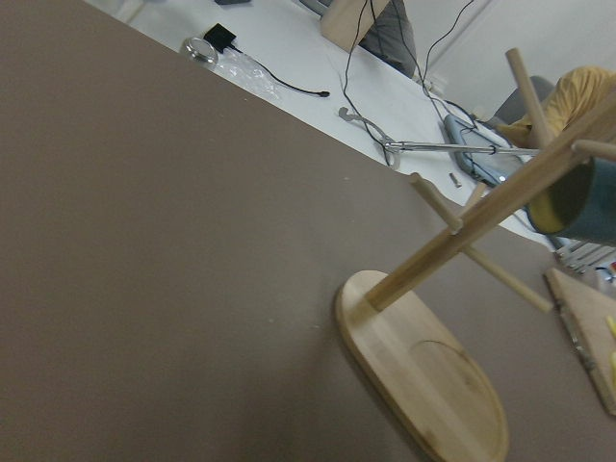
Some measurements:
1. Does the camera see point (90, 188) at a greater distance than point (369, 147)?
Nope
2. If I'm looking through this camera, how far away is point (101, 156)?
0.410m
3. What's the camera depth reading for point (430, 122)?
0.955m
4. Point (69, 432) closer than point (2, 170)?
Yep
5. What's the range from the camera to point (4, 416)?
0.254m
